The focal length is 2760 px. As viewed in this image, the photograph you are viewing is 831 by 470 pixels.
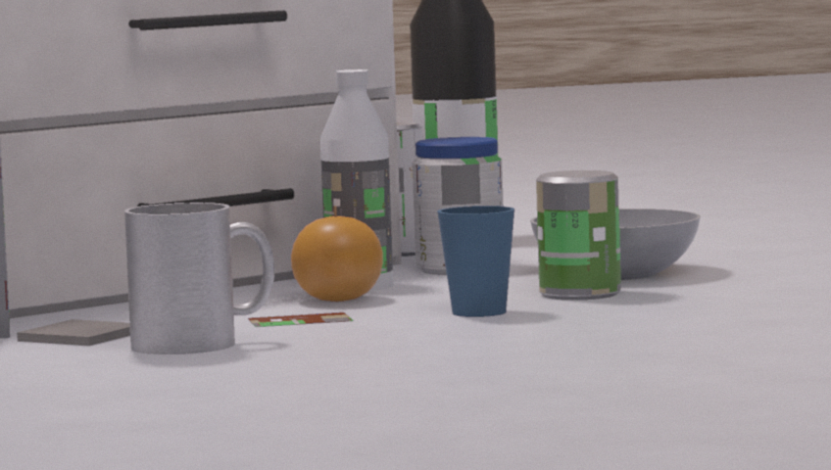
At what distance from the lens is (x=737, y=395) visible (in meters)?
1.97

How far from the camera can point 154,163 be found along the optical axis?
99.91 inches

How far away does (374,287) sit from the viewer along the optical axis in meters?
2.57

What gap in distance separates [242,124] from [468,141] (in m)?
0.22

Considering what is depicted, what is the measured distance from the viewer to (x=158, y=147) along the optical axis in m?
2.54

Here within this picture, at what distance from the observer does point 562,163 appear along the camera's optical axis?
3.75 metres

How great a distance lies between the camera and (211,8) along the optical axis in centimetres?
256.6

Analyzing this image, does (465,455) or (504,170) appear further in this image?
(504,170)

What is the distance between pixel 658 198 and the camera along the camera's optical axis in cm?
327.2

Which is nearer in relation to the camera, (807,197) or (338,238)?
(338,238)

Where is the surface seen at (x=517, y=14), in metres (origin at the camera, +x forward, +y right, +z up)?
(5.259, 0.195, 0.421)

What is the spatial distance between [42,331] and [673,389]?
602 mm

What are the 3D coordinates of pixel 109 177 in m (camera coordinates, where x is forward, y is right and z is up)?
(2.507, -0.278, 0.052)

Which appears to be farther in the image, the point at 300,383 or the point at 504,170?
the point at 504,170

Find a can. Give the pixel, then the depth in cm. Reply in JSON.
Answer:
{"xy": [578, 235], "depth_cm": 244.9}

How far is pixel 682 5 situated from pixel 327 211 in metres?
2.87

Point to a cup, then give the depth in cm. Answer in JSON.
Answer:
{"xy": [477, 258], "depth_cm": 236.7}

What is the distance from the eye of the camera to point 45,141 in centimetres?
246.2

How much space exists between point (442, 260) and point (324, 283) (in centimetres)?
21.0
